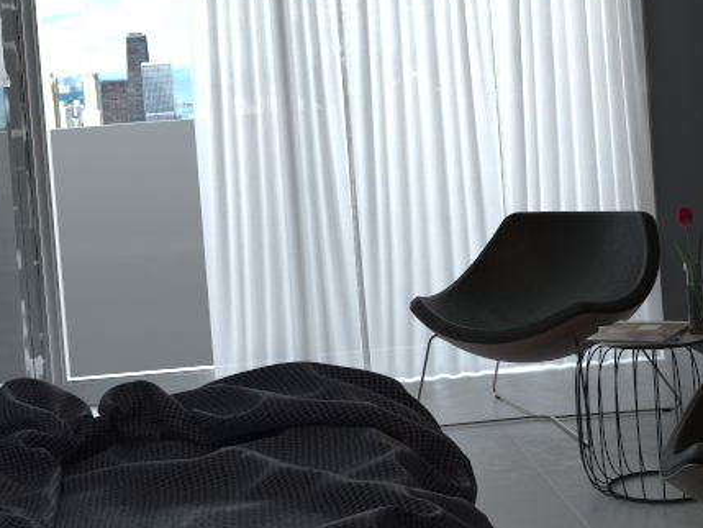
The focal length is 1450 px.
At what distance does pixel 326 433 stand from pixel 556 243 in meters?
2.93

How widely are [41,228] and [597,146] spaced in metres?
2.28

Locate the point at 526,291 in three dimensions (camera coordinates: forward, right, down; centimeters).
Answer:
(530, 64, 10)

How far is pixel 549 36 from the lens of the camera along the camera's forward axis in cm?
578

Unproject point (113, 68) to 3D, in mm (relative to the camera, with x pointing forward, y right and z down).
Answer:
(5813, -962, -793)

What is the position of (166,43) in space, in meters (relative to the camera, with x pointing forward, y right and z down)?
(5.82, -0.75, -0.89)

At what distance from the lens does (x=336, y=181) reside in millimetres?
5838

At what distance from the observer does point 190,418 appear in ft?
8.89

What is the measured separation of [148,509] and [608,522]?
180 cm

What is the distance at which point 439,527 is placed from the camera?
6.88 feet

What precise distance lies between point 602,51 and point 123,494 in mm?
3852

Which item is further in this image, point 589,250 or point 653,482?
point 589,250

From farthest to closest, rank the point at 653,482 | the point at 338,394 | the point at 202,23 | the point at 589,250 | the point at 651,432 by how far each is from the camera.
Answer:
the point at 202,23
the point at 589,250
the point at 651,432
the point at 653,482
the point at 338,394

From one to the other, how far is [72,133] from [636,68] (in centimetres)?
231

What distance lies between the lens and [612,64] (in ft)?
19.2

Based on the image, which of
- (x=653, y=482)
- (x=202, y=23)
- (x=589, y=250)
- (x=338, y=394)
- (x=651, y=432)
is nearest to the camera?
(x=338, y=394)

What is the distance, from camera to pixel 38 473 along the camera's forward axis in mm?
2576

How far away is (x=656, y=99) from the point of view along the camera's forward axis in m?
5.78

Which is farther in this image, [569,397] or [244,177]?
[244,177]

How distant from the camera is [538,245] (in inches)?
211

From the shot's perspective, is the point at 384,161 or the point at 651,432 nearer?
the point at 651,432

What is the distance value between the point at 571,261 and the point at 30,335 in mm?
2033

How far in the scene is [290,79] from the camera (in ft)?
18.9
